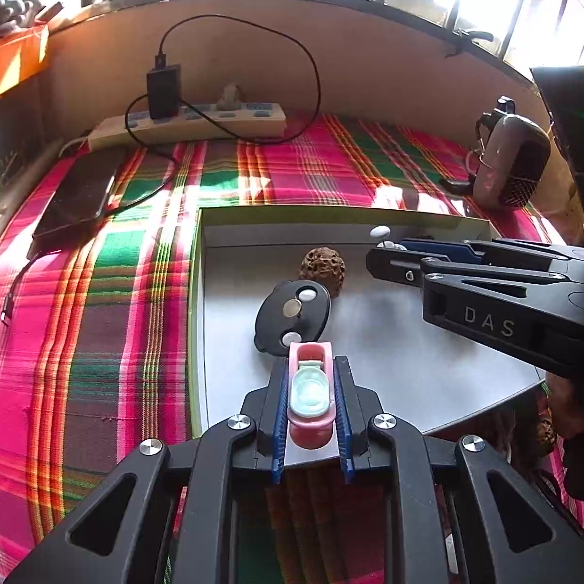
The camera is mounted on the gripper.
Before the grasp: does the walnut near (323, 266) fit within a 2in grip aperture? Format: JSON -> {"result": true}
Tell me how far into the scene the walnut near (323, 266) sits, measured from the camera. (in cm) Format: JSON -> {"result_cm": 16.2}
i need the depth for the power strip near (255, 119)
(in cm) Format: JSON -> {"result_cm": 29.6}
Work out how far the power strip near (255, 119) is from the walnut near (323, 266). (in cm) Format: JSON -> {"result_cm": 24.3}
